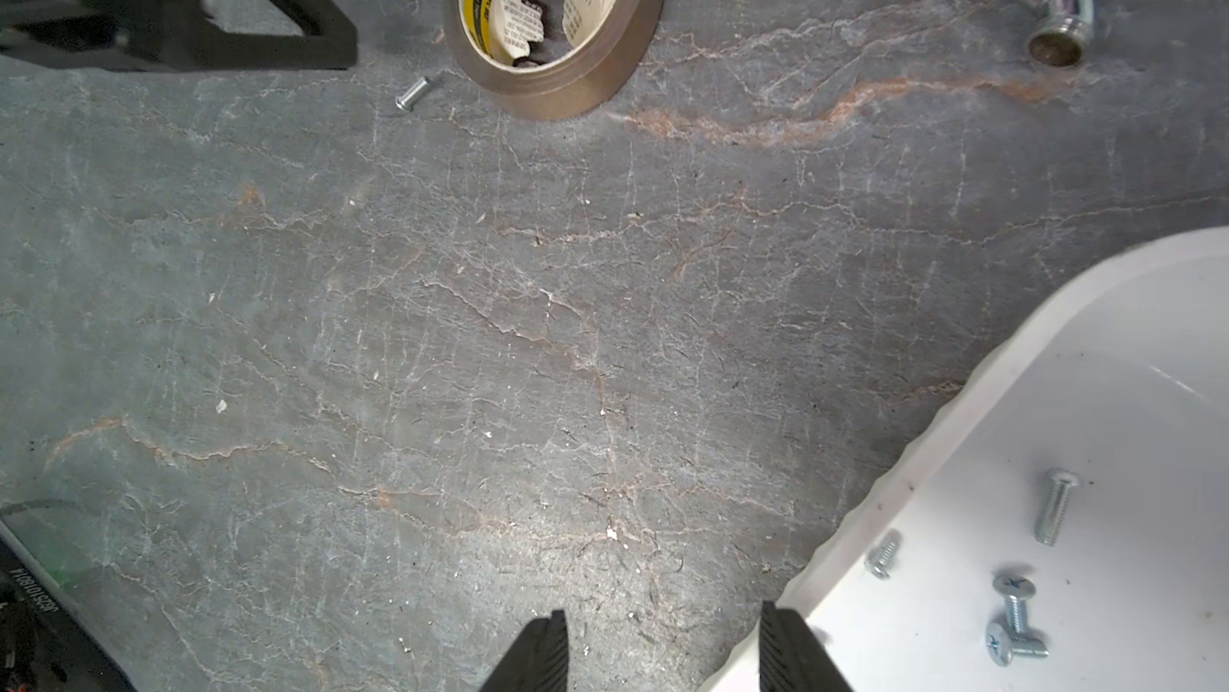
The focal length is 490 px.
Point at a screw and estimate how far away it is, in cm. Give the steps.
Pixel: (1061, 479)
Endpoints: (1037, 540), (1067, 470)
Apparent span = √((1067 − 1037)² + (540 − 470)²) = 76 px
Actual span ≈ 2.4 cm
Distance = focal length × actual span / apparent span = 490 × 2.4 / 76 = 15.5 cm
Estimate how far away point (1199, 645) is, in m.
0.151
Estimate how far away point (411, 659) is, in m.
0.228
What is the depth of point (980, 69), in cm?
17.9
